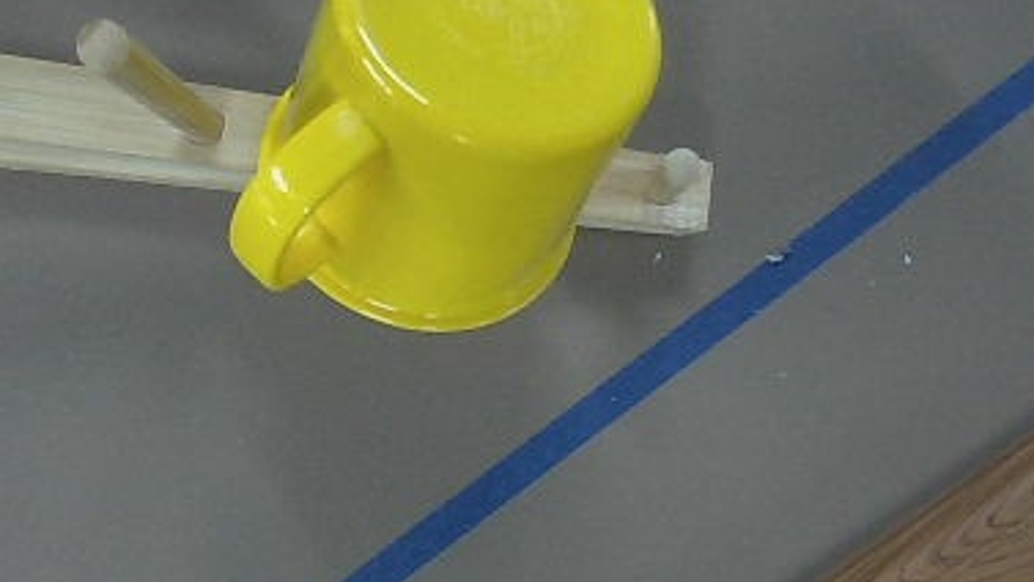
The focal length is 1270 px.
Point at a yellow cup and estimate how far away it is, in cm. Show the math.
Pixel: (484, 53)
Edge pixels: (307, 48), (598, 170)
Apparent size = √((598 - 307)² + (170 - 48)²) = 316 px
Actual size ≈ 6.1 cm
Distance = focal length × actual size / apparent size = 1270 × 6.1 / 316 = 24.5 cm
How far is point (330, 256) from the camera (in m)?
0.271
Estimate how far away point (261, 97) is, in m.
0.297
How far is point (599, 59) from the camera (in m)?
0.241
